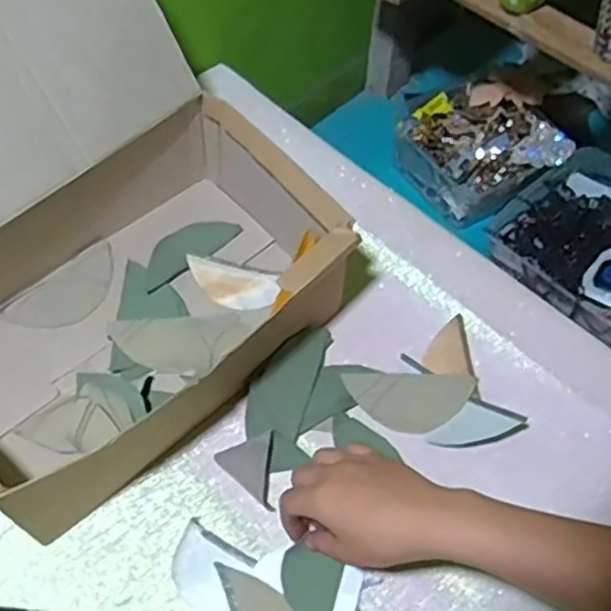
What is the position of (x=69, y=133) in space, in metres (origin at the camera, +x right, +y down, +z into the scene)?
(-0.185, -0.134, 0.558)

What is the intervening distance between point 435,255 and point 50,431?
36.1cm

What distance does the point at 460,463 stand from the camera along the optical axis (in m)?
0.557

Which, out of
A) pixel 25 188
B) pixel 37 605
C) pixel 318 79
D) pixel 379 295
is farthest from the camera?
pixel 318 79

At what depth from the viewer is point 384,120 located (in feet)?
3.092

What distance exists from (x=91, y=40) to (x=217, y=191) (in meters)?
0.179

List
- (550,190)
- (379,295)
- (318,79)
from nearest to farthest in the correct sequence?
1. (379,295)
2. (550,190)
3. (318,79)

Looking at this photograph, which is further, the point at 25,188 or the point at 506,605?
the point at 25,188

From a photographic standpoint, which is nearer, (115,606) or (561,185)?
(115,606)

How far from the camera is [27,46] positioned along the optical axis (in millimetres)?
535

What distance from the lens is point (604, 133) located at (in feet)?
3.092

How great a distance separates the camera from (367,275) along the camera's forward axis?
2.090 ft

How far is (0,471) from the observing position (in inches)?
21.06

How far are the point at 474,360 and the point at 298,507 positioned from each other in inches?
8.38

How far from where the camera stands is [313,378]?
576 millimetres

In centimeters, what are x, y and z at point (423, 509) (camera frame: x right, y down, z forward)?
(7.0, 12.3, 42.1)

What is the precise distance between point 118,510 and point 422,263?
33.5cm

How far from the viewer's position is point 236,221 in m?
0.665

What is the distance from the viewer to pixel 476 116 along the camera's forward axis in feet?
2.805

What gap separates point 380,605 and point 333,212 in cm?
29.2

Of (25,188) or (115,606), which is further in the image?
(25,188)

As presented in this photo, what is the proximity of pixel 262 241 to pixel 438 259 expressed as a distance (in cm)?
16.1

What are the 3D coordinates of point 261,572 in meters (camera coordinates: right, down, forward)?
(-0.032, 0.193, 0.501)
